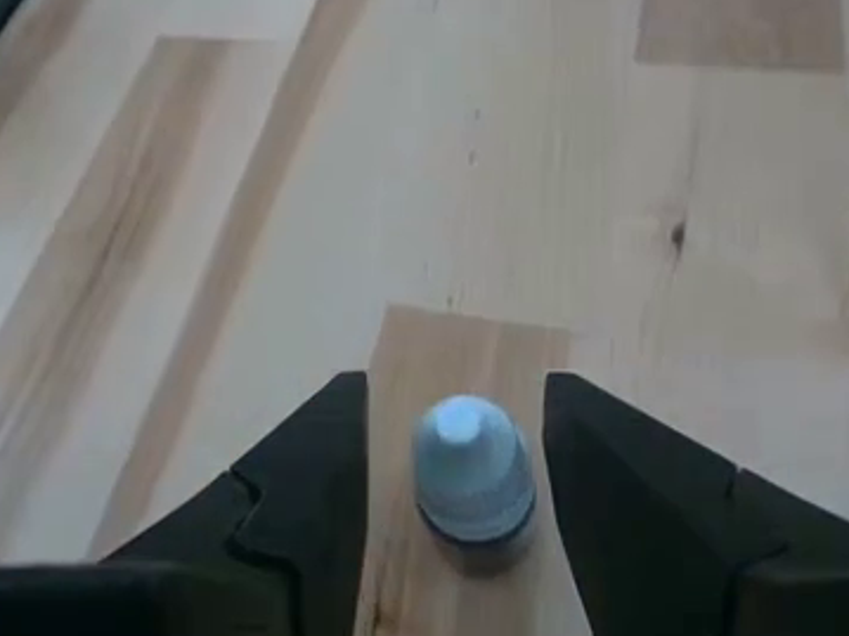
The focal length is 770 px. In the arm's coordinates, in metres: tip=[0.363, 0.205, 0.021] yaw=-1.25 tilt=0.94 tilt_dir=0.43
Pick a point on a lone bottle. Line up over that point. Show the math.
Lone bottle: pixel (469, 466)
Going straight down, the gripper lands at: (456, 401)
Offset right in the image ≈ 0.002 m
Offset up in the image ≈ -0.011 m
Image right, in the arm's axes = (cos(yaw), sin(yaw)) = (cos(-1.25), sin(-1.25)) = (0.315, -0.949)
Image up, in the arm's axes = (-sin(yaw), cos(yaw)) = (0.949, 0.315)
Move = offset right * image right + offset up * image up = 0.002 * (0.315, -0.949) + (-0.011) * (0.949, 0.315) = (-0.010, -0.005) m
New position = tip + move = (0.363, 0.205) + (-0.010, -0.005) = (0.353, 0.200) m
Distance to move = sqrt((-0.010)^2 + (-0.005)^2) = 0.011 m
Lined up before the move (within 0.02 m)? 0.011 < 0.02, so yes
